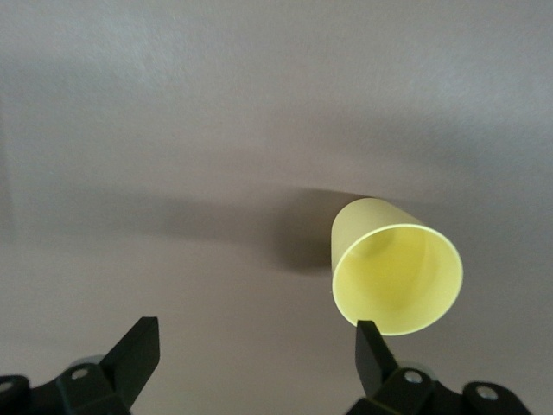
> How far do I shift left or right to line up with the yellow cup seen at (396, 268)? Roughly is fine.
4 inches right.
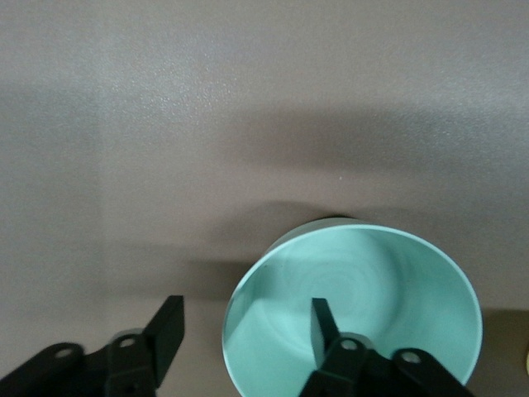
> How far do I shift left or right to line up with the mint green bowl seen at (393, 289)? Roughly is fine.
3 inches right.
